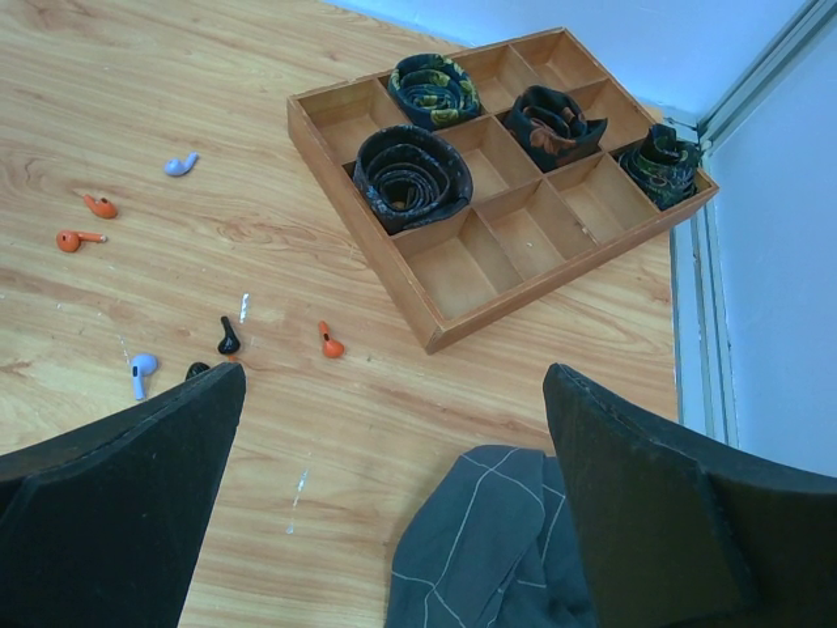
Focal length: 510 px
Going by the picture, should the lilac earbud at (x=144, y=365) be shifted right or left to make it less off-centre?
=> Right
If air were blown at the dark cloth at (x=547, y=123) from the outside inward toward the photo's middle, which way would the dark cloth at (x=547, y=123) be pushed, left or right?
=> Left
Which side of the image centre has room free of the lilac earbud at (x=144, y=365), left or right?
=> Right
